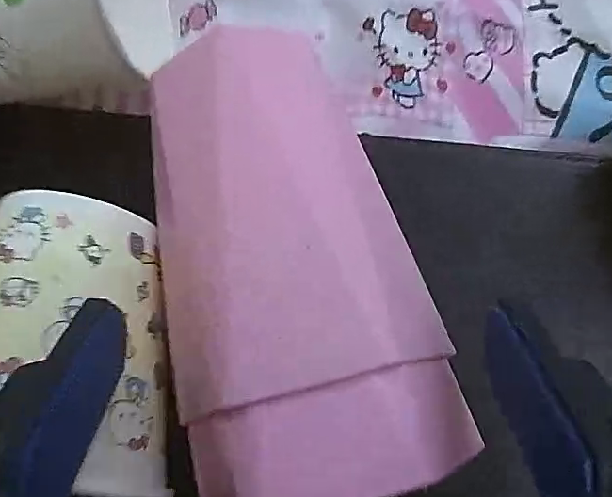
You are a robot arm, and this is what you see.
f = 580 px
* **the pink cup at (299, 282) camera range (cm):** 11.9
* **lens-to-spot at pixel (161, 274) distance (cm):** 14.5
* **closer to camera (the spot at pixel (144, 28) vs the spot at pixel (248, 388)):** spot at pixel (248, 388)
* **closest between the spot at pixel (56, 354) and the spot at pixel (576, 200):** spot at pixel (56, 354)
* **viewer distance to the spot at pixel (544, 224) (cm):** 17.8
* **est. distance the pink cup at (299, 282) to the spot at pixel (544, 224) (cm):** 9.9
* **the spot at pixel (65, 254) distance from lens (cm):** 13.0
